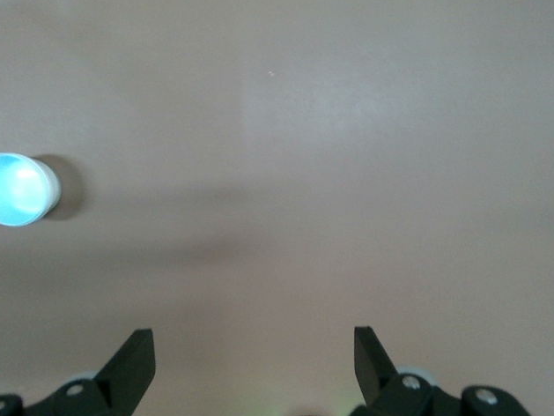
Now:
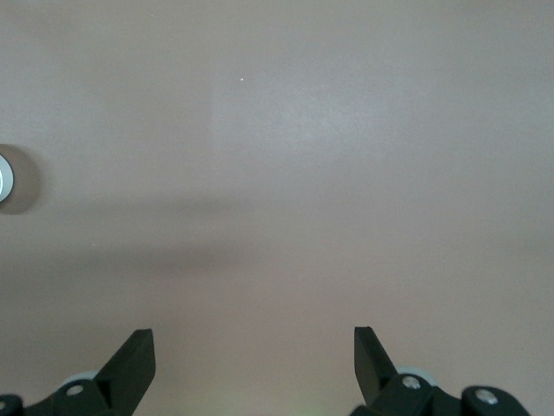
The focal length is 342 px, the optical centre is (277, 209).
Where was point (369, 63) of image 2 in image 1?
[400, 46]
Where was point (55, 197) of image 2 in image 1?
[98, 202]
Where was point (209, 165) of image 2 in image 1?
[243, 161]
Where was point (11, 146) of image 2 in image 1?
[56, 156]
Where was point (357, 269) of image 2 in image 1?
[396, 257]
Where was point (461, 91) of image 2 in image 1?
[501, 67]
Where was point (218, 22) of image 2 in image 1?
[244, 17]
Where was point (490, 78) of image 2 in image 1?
[532, 51]
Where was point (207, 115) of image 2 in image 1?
[238, 112]
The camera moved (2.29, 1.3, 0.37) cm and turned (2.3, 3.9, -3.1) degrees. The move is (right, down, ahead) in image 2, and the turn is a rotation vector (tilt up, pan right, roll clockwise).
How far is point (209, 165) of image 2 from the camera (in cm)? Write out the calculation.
In image 1: (243, 161)
Lens distortion: small
With the camera's turn undone = (243, 161) rotated by (-2.3, -3.9, 3.1) degrees = (222, 172)
Parallax in x = 222 - 209 = 13 px
Pixels from centre = 222 - 277 = -55 px
Depth = (focal length * move right - pixels from centre * move ahead) / parallax = (342 * 2.29 - (-55) * 0.37) / 13 = (783.18 - (-20.35)) / 13 = 803.53 / 13 = 61.8 cm
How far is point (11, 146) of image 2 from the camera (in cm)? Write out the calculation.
In image 1: (56, 156)
Lens distortion: small
With the camera's turn undone = (56, 156) rotated by (-2.3, -3.9, 3.1) degrees = (26, 155)
Parallax in x = 26 - 11 = 15 px
Pixels from centre = 26 - 277 = -251 px
Depth = (focal length * move right - pixels from centre * move ahead) / parallax = (342 * 2.29 - (-251) * 0.37) / 15 = (783.18 - (-92.87)) / 15 = 876.05 / 15 = 58.4 cm
